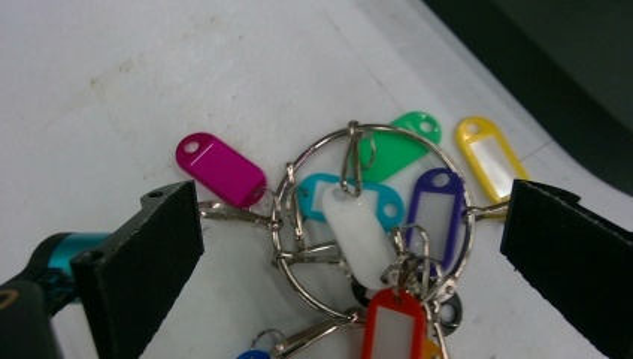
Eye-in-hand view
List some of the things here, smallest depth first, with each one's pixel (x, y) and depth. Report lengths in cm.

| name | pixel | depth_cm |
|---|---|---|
| red key tag | [396, 325] | 11.8 |
| silver metal clasp | [290, 346] | 12.7 |
| white key tag | [365, 246] | 13.2 |
| silver metal clasp | [499, 211] | 14.2 |
| silver metal clasp | [214, 210] | 14.4 |
| purple key tag | [436, 202] | 14.5 |
| blue key tag | [387, 204] | 14.6 |
| magenta key tag | [227, 174] | 14.7 |
| silver metal clasp | [351, 156] | 15.0 |
| green key tag | [384, 154] | 15.3 |
| yellow key tag | [488, 154] | 15.3 |

